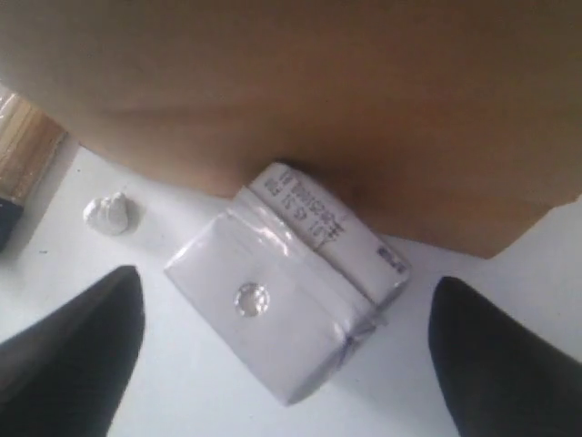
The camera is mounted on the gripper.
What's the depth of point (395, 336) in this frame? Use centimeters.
The distance from the camera to point (395, 336) is 20.4cm.
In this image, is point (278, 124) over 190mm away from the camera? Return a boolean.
false
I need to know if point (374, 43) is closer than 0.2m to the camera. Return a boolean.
true
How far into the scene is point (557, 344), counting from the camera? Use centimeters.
The depth of point (557, 344) is 19.5cm.
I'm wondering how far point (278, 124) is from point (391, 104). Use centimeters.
The Euclidean distance from point (391, 104) to point (278, 124) measures 3.5cm.
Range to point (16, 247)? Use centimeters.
Point (16, 247) lies at roughly 24.2cm from the camera.
